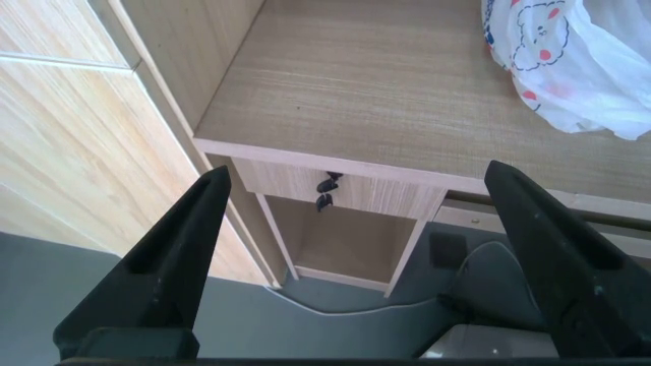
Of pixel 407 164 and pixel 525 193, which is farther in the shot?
pixel 407 164

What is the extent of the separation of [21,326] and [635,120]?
4.607 feet

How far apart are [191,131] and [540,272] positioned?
381 millimetres

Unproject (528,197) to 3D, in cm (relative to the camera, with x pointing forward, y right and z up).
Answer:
(10.6, 6.6, -0.3)

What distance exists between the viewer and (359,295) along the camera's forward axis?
95.2 centimetres

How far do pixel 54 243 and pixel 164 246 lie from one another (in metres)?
1.320

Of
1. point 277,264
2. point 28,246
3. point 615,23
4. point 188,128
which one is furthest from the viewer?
point 28,246

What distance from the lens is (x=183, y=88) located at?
0.365 metres

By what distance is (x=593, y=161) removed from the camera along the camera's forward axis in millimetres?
357

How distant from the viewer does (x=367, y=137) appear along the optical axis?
15.20 inches

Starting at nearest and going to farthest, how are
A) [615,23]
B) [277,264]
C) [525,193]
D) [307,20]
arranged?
[525,193], [615,23], [307,20], [277,264]

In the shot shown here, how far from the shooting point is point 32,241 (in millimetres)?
1102

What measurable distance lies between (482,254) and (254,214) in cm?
73.0

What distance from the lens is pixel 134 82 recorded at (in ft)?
1.028

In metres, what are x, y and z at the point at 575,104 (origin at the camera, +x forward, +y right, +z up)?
(0.334, 0.258, 0.086)

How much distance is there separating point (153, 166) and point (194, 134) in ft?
0.301

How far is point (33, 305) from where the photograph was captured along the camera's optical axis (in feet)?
3.224

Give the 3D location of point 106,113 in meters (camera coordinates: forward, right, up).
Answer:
(0.361, -0.236, 0.082)

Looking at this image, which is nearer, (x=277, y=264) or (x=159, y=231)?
(x=159, y=231)

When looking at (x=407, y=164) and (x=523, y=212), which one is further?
(x=407, y=164)

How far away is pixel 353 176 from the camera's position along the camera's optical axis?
41.8 cm

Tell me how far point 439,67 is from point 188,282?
0.447 metres

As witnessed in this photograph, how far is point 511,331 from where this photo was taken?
2.874 ft
